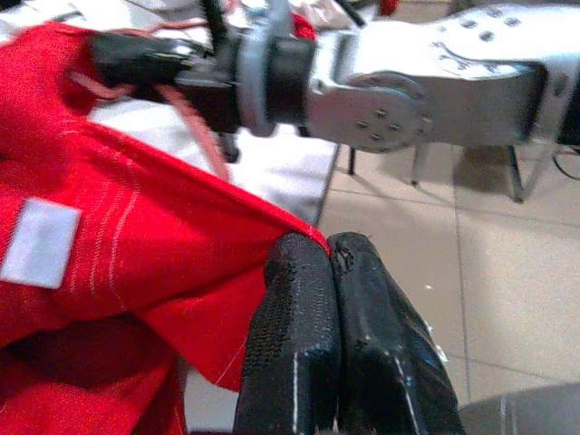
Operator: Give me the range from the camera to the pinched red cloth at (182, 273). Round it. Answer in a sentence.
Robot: The distance between the lens and the pinched red cloth at (182, 273) is 0.12 m.
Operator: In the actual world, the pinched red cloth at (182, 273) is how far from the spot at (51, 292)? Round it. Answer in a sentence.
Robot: The segment joining the pinched red cloth at (182, 273) and the spot at (51, 292) has a length of 0.06 m.
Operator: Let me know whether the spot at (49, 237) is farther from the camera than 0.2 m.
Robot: no
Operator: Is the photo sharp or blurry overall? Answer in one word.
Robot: Blurry
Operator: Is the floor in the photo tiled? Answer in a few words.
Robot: Yes, it's tiled.
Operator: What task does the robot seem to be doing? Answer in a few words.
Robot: Handling a red garment with a hanger
